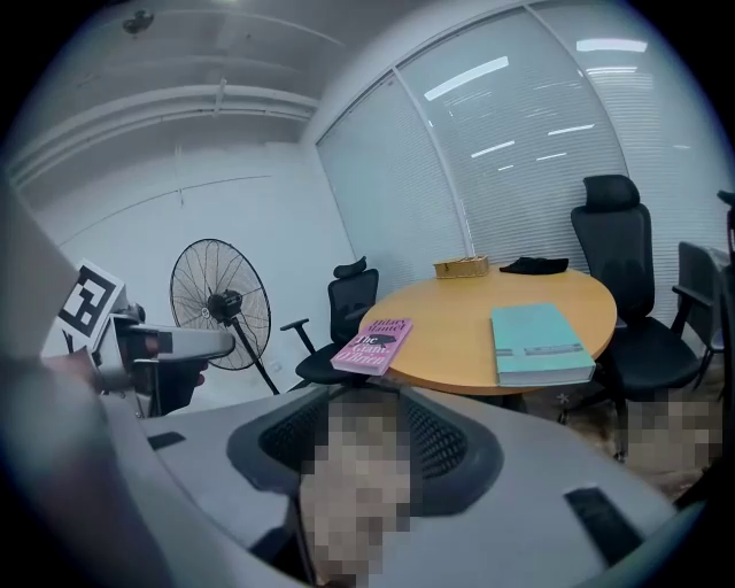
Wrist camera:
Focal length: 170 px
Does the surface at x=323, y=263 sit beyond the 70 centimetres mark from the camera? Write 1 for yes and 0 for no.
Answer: 1
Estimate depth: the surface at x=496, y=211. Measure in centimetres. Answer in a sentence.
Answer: The camera sees the surface at x=496, y=211 at a depth of 81.1 centimetres.
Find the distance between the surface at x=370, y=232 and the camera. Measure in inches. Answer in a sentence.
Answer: The surface at x=370, y=232 lies at roughly 58.2 inches from the camera.
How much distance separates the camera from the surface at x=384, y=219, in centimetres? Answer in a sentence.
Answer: The surface at x=384, y=219 is at a depth of 133.6 centimetres.
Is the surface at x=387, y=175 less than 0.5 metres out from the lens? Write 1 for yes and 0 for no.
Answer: 0
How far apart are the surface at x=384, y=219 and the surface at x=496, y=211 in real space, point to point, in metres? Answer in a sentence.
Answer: Taking depth into account, the surface at x=384, y=219 and the surface at x=496, y=211 are 0.822 metres apart.
